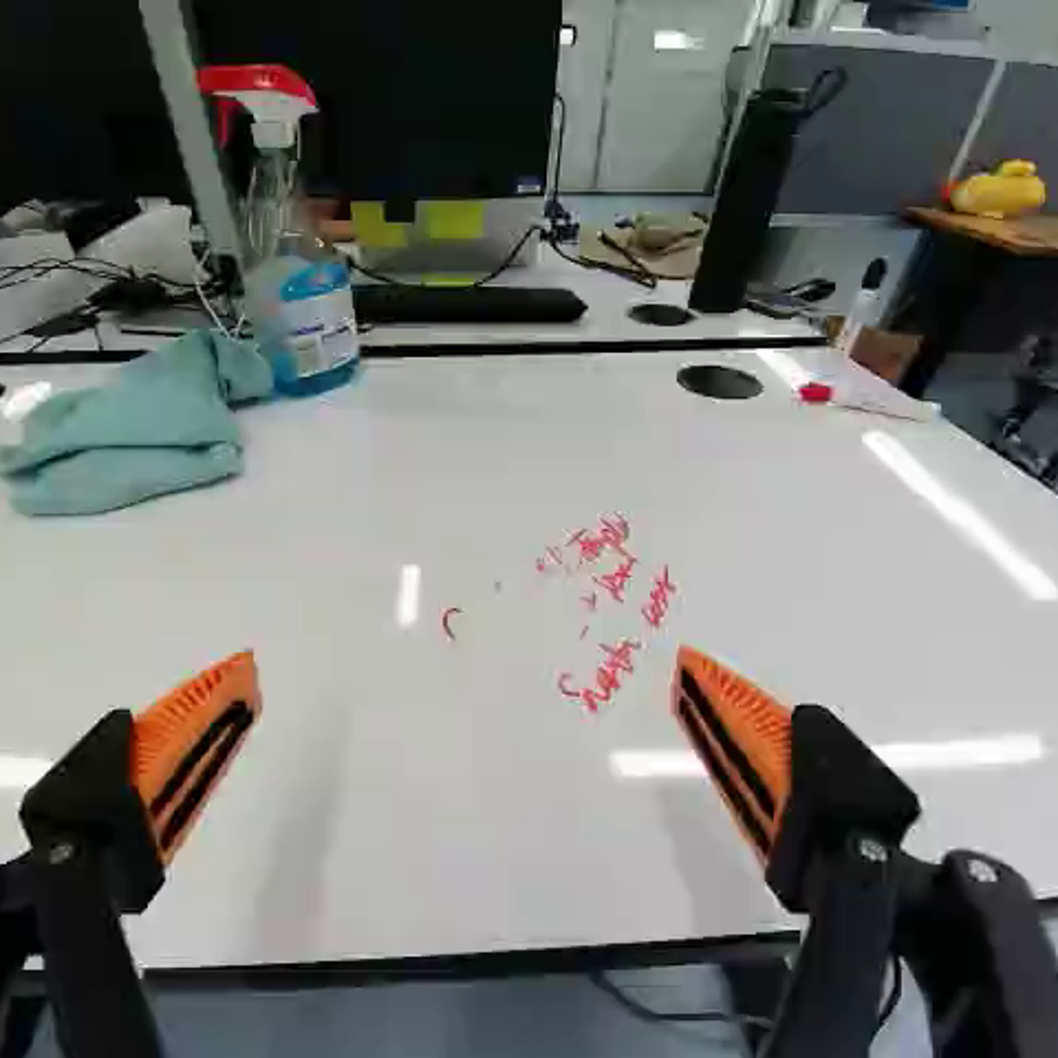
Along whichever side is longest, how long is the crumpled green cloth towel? 9.4 in
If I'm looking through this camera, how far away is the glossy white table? 15.7 in
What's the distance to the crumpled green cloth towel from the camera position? 16.6 in
